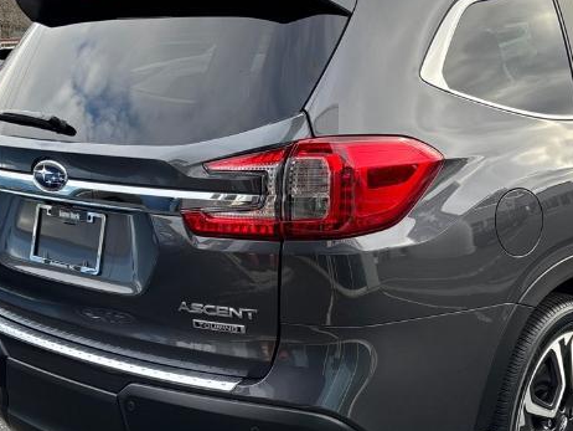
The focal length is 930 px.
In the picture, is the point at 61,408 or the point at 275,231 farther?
the point at 61,408

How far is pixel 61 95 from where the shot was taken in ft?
9.38

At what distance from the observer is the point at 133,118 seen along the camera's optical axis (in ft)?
8.46

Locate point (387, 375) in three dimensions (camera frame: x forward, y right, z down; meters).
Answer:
(2.32, 0.25, 0.40)

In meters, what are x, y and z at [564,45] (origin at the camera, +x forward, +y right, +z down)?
(3.02, 0.92, -0.56)

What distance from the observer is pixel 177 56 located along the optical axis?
2616 millimetres

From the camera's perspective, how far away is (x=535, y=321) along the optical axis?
2673mm

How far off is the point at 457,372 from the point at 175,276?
2.56 feet

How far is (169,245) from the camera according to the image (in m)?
2.41

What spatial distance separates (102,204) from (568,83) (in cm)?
151

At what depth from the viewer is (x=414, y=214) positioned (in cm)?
233

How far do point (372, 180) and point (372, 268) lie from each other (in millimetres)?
216

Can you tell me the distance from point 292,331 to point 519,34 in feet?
4.09

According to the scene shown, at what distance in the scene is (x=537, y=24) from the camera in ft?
9.70

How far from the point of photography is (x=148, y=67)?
267cm

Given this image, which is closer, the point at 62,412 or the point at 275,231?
the point at 275,231

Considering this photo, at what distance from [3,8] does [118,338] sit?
61716 millimetres

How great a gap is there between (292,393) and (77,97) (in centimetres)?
113

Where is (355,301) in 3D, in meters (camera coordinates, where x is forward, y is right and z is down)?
(2.25, 0.17, 0.21)

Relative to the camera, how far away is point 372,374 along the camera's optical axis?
7.53 ft
